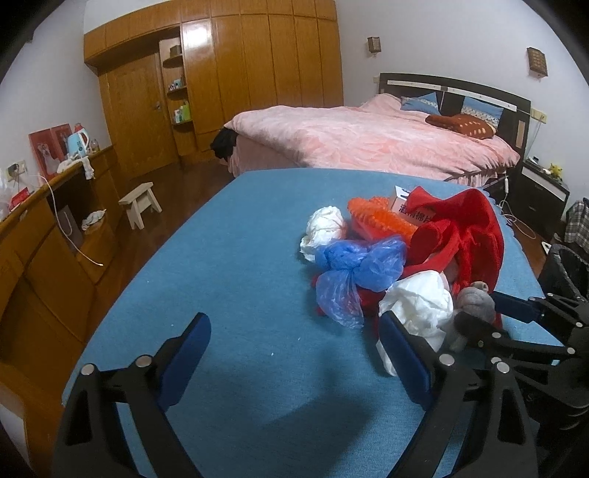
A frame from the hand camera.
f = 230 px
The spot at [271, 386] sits 14.7 cm from the camera.
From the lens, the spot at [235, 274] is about 24.6 cm away.
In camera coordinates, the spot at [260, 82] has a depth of 234.1 cm.
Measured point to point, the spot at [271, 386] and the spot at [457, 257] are 19.9 cm apart.
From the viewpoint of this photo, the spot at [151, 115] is 231.8 cm away.
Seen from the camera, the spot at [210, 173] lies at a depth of 219.8 cm.
